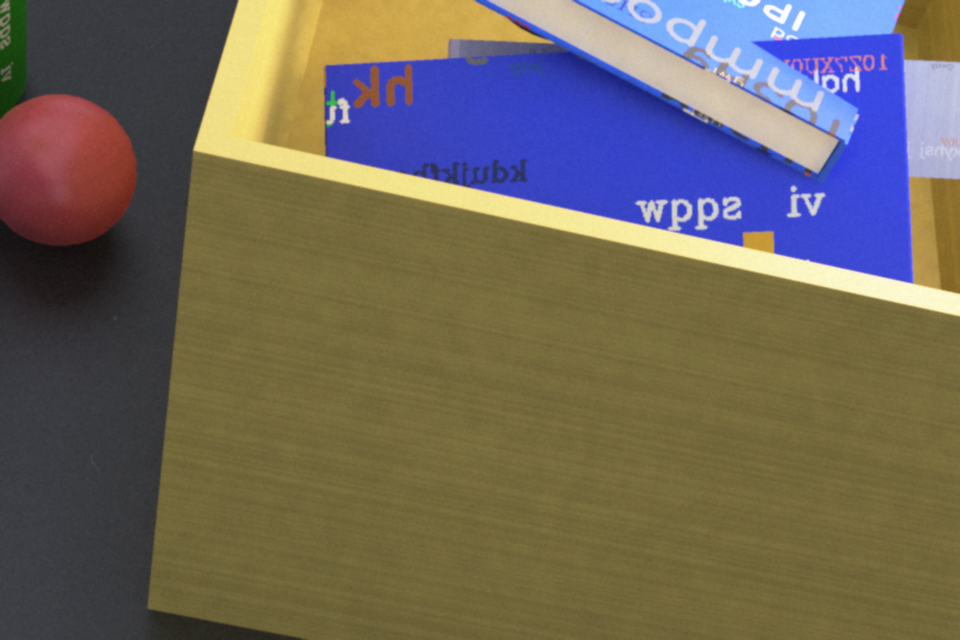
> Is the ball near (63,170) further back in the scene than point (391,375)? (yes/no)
yes
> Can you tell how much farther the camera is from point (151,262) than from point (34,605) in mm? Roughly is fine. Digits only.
99
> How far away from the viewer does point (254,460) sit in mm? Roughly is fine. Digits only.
497
